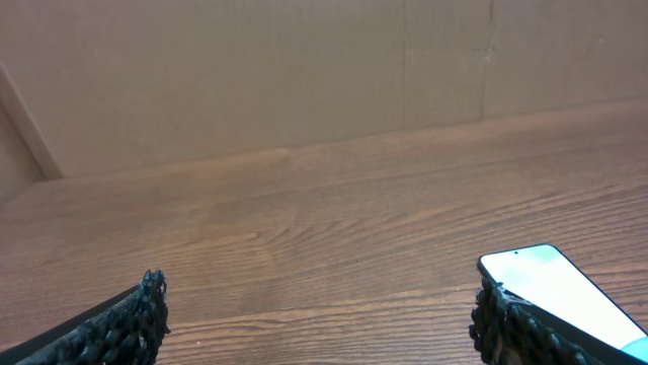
Say whether the phone is less than 70 centimeters from the pincer tips. Reply YES or NO.
YES
